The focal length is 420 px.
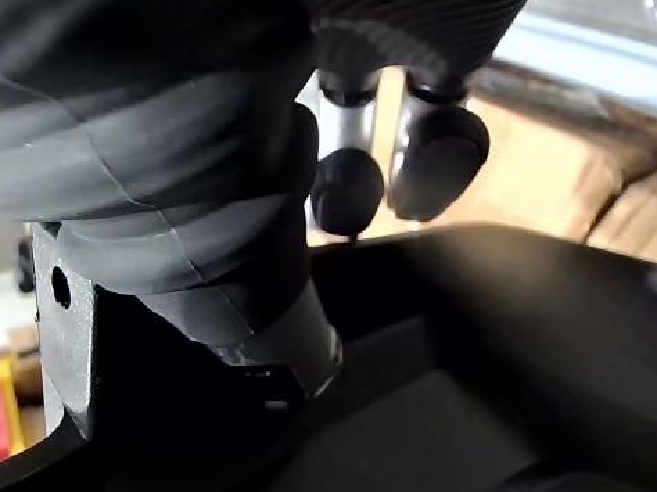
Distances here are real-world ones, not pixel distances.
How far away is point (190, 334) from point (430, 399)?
0.324 ft

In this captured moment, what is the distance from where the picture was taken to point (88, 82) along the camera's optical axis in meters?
0.043

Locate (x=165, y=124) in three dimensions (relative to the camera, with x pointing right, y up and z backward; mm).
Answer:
(-20, 15, -49)

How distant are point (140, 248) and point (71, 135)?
0.062ft

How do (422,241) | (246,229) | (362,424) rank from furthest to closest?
(422,241)
(362,424)
(246,229)

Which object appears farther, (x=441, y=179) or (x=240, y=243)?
(x=441, y=179)

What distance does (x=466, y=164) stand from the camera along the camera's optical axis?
12.6 cm

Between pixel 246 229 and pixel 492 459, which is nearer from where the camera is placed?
pixel 246 229

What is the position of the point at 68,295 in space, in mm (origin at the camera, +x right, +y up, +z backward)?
(-49, -9, -75)

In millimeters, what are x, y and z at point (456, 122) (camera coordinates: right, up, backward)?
(35, 34, -119)

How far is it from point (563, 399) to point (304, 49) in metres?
0.162

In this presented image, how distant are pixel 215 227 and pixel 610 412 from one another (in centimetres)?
16.6

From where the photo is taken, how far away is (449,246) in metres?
0.199

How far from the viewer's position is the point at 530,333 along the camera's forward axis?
0.583 ft

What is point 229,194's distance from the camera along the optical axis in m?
0.060

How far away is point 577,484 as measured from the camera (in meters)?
0.148

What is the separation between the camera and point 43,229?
68mm

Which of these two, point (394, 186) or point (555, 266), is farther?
point (555, 266)

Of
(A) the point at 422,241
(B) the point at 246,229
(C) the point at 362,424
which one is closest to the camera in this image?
(B) the point at 246,229

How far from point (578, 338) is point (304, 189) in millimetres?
152

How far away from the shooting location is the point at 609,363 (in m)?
0.170

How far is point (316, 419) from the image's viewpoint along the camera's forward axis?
12.0cm

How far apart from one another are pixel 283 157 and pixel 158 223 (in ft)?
0.069
